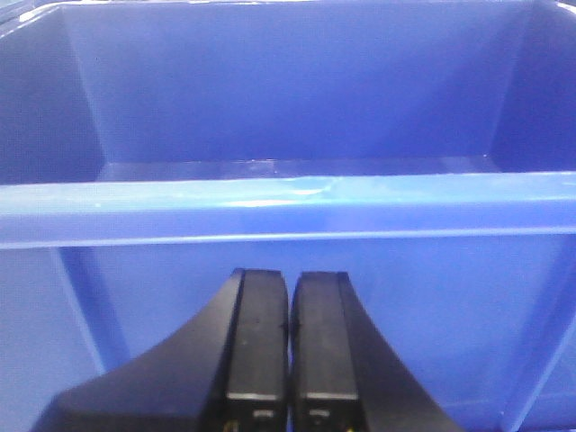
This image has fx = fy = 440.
Need to know if the bin at 288,202 is further from the camera than pixel 488,115. (Use "absent" if it's out of view.)
no
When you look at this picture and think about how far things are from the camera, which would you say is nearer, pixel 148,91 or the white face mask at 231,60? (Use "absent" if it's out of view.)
absent
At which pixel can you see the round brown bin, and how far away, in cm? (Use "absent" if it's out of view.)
absent
